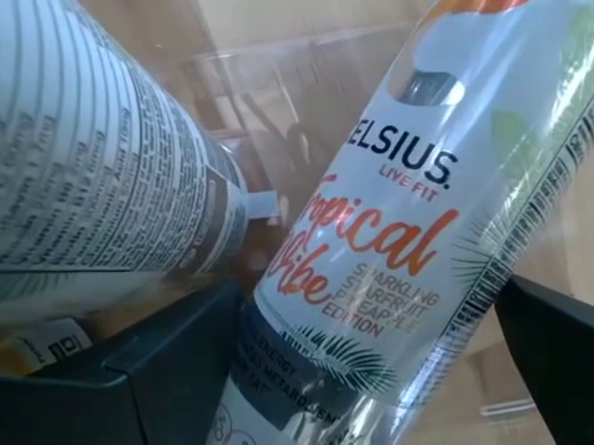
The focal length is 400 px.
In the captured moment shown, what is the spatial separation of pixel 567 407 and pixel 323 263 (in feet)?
0.185

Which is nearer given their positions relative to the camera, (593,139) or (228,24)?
(593,139)

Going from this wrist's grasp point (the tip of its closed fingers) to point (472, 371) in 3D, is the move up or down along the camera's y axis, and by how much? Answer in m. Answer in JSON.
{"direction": "down", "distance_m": 0.031}

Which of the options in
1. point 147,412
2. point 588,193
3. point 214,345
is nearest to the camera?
point 147,412

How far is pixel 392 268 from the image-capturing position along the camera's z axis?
0.250ft

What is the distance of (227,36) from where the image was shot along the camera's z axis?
12.1 centimetres

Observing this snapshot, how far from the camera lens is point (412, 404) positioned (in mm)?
82

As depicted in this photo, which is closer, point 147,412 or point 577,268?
point 147,412

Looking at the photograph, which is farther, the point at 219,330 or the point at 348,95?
the point at 348,95

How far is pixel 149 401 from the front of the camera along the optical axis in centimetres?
6.6

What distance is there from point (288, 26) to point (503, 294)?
0.097m

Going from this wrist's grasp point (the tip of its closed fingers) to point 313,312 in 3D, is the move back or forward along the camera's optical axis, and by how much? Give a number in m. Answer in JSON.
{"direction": "back", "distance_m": 0.027}

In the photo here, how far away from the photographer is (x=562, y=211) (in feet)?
0.389

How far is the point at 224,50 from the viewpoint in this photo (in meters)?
0.121

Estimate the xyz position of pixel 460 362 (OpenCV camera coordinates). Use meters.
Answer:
(0.054, 0.046, 0.127)

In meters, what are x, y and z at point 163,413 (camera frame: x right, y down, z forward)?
(-0.022, 0.032, 0.070)

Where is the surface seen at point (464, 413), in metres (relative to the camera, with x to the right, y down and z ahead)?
(0.056, 0.064, 0.128)

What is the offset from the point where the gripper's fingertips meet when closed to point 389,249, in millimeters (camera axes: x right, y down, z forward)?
(-4, -13, -31)

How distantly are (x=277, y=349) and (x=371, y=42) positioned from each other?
0.091 metres

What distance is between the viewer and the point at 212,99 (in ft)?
0.404

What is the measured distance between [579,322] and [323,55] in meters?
0.096

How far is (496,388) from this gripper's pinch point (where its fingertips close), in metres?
0.061

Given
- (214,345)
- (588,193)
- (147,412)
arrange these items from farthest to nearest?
(588,193) → (214,345) → (147,412)

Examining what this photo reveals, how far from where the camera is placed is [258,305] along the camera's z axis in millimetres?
90

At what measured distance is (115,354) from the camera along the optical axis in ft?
0.220

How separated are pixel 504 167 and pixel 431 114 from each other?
0.69 inches
